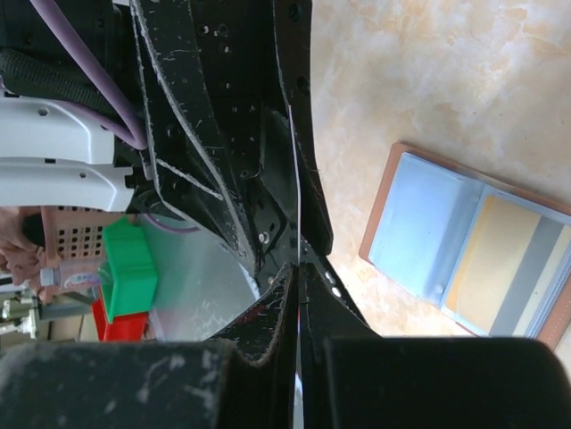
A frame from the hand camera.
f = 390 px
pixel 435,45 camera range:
27.5 cm
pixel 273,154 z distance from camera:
19.7 cm
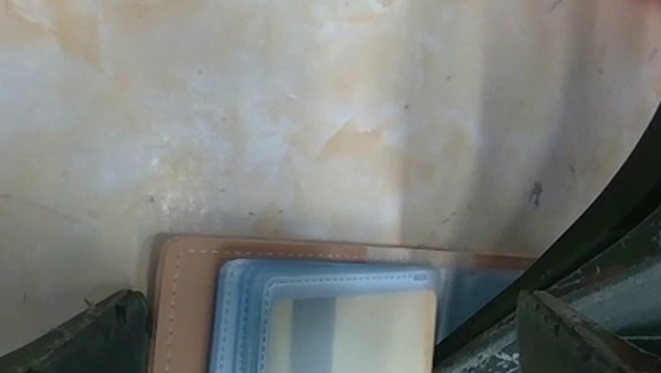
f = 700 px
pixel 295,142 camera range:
17.4 cm
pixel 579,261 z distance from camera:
18.1 cm
